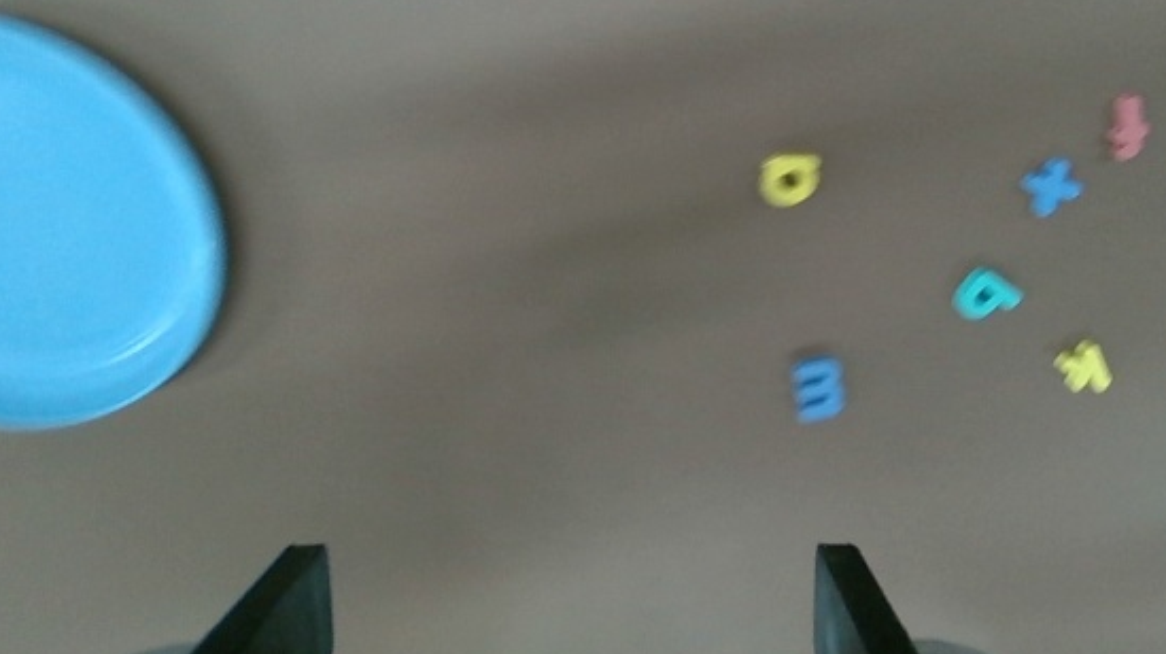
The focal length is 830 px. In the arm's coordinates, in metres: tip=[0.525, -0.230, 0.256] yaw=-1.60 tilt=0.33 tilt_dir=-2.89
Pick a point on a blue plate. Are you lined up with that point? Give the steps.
Blue plate: at (79, 209)
Where the gripper would land: (553, 165)
Offset right in the image ≈ -0.223 m
Offset up in the image ≈ -0.008 m
Image right, in the arm's axes = (cos(yaw), sin(yaw)) = (cos(-1.60), sin(-1.60)) = (-0.029, -1.000)
Image up, in the arm's axes = (-sin(yaw), cos(yaw)) = (1.000, -0.029)
Move = offset right × image right + offset up × image up = -0.223 × (-0.029, -1.000) + (-0.008) × (1.000, -0.029) = (-0.002, 0.223) m
Target = tip + move = (0.525, -0.230) + (-0.002, 0.223) = (0.523, -0.007) m
Distance to move = √((-0.002)² + 0.223²) = 0.223 m
Lined up (within 0.02 m)? 0.223 ≥ 0.02, so no
